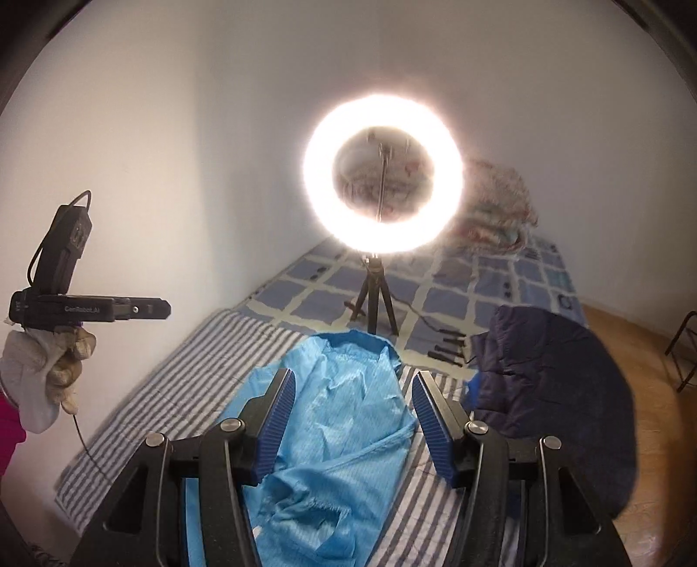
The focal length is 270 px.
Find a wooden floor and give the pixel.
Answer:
[653,350]

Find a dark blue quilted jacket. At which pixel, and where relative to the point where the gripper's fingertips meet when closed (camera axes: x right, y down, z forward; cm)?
[553, 384], offset (29.0, 8.3, 15.3)

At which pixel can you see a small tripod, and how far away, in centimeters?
(372,305), 54.1 centimeters

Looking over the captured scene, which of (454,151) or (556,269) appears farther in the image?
(556,269)

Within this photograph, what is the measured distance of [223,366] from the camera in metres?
0.52

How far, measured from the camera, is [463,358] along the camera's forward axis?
52.2 centimetres

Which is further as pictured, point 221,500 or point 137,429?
point 137,429

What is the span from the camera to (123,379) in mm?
435

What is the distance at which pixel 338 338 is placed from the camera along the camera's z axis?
549 mm

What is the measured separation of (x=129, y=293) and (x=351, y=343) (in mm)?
501

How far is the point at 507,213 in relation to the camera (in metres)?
0.79

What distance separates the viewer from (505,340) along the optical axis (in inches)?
14.67

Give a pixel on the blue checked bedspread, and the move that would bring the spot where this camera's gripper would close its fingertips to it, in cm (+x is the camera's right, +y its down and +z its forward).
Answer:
[500, 282], offset (49.1, -9.1, 63.1)

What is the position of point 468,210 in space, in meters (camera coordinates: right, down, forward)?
(0.431, -0.319, 0.847)

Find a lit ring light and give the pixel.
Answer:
(383, 175)

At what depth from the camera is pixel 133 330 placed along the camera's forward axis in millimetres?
455

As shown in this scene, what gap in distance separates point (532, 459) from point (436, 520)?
1.139 feet

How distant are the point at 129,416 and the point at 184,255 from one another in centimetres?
39.3

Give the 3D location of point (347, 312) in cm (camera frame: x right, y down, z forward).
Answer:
(0.1, 2.9, 65.6)

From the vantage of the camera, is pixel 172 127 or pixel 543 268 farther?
pixel 543 268

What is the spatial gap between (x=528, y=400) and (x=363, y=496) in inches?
10.34

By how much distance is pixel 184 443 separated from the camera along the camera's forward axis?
0.07m
